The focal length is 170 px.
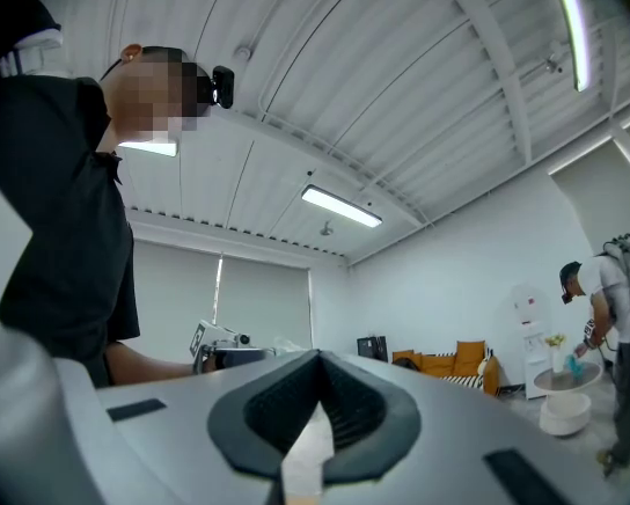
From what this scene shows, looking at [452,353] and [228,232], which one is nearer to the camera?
[452,353]

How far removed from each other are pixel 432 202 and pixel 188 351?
172.66 inches

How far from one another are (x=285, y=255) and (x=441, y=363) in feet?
10.570

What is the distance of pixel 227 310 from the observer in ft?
8.521

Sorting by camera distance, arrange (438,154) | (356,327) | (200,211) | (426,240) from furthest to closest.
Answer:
(356,327) → (426,240) → (200,211) → (438,154)

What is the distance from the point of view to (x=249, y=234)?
305.1 cm

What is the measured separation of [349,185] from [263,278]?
2.146m

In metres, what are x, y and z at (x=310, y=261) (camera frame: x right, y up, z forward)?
(-0.090, -0.184, 3.729)

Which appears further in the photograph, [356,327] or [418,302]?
[356,327]

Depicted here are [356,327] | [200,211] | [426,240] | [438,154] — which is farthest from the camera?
[356,327]

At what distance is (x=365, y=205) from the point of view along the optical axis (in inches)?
99.47

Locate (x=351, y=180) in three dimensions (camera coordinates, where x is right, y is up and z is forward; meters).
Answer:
(0.404, 0.823, 1.889)

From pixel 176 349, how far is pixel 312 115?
331.8 cm

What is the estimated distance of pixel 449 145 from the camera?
1.535m

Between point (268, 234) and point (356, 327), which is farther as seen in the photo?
point (356, 327)

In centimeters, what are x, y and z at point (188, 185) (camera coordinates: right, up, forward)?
(-161.9, 86.8, 192.8)

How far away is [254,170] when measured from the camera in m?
1.891

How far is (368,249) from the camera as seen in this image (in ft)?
11.890

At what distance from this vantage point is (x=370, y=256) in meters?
3.736

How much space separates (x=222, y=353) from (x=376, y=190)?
2.304m

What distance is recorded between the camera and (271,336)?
2781 mm

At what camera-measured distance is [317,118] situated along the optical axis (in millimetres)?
1410

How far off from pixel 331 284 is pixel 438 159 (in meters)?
2.970
